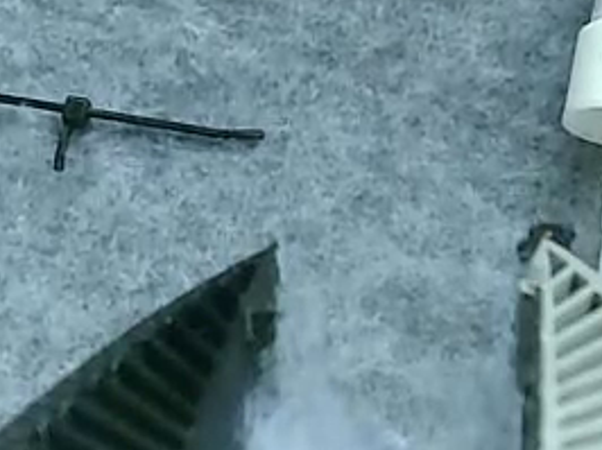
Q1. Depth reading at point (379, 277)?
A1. 18.1 centimetres

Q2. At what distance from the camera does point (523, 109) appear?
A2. 18.3 centimetres

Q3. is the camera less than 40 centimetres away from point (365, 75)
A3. yes

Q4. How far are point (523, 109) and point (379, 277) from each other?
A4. 4.0 centimetres

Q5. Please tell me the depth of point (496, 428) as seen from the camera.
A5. 17.6 centimetres

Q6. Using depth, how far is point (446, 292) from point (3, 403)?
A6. 8.0 centimetres

